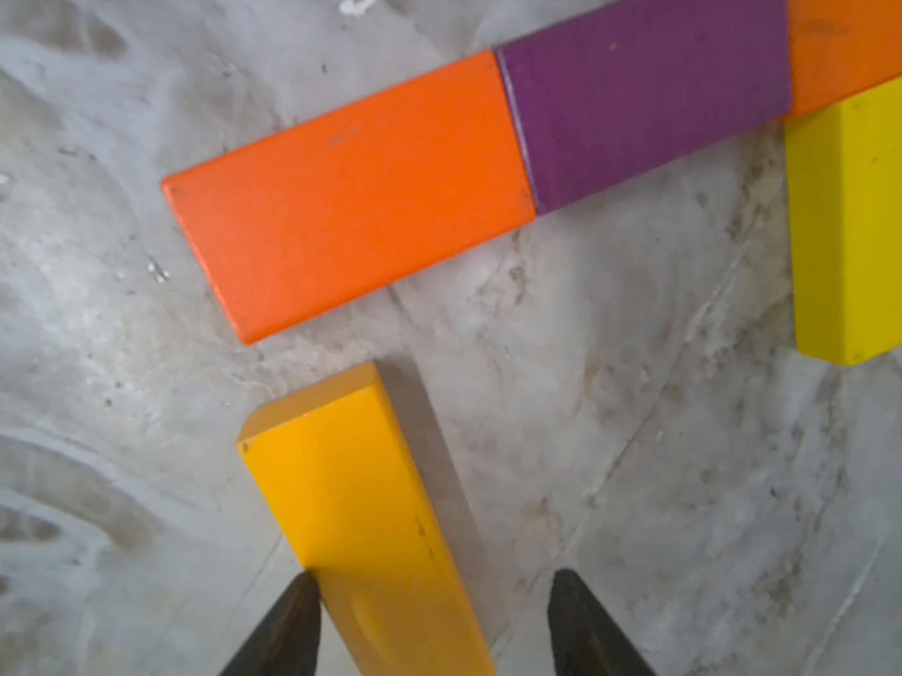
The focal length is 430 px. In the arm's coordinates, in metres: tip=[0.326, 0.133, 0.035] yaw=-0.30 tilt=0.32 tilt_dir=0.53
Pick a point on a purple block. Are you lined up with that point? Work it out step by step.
Purple block: pixel (644, 97)
Where the gripper would land: (435, 576)
Gap right in the picture: about 0.040 m
Gap up in the picture: about 0.095 m
Picture right, in the arm's axes = (cos(yaw), sin(yaw)) = (cos(-0.30), sin(-0.30)) = (0.955, -0.296)
Picture up, in the arm's axes = (-sin(yaw), cos(yaw)) = (0.296, 0.955)
Move = gap right * picture right + gap up * picture up = 0.040 * (0.955, -0.296) + 0.095 * (0.296, 0.955) = (0.066, 0.079) m
New position = tip + move = (0.326, 0.133) + (0.066, 0.079) = (0.392, 0.212) m
Length of the move = sqrt(0.066^2 + 0.079^2) = 0.103 m
Lined up (within 0.02 m)? 0.103 >= 0.02, so no
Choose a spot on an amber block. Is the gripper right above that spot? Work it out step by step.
Amber block: pixel (365, 532)
Where the gripper would land: (435, 576)
Gap right in the picture: about -0.016 m
Gap up in the picture: about 0.013 m
Picture right, in the arm's axes = (cos(yaw), sin(yaw)) = (cos(-0.30), sin(-0.30)) = (0.955, -0.296)
Picture up, in the arm's axes = (-sin(yaw), cos(yaw)) = (0.296, 0.955)
Move = gap right * picture right + gap up * picture up = -0.016 * (0.955, -0.296) + 0.013 * (0.296, 0.955) = (-0.011, 0.017) m
New position = tip + move = (0.326, 0.133) + (-0.011, 0.017) = (0.315, 0.150) m
Length of the move = sqrt((-0.011)^2 + 0.017^2) = 0.02025 m
Lined up (within 0.02 m)? 0.02025 >= 0.02, so no
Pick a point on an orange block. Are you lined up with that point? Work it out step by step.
Orange block: pixel (351, 192)
Where the gripper would land: (435, 576)
Gap right in the picture: about -0.016 m
Gap up in the picture: about 0.078 m
Picture right, in the arm's axes = (cos(yaw), sin(yaw)) = (cos(-0.30), sin(-0.30)) = (0.955, -0.296)
Picture up, in the arm's axes = (-sin(yaw), cos(yaw)) = (0.296, 0.955)
Move = gap right * picture right + gap up * picture up = -0.016 * (0.955, -0.296) + 0.078 * (0.296, 0.955) = (0.008, 0.079) m
New position = tip + move = (0.326, 0.133) + (0.008, 0.079) = (0.334, 0.212) m
Length of the move = sqrt(0.008^2 + 0.079^2) = 0.079 m
Lined up (within 0.02 m)? 0.079 >= 0.02, so no
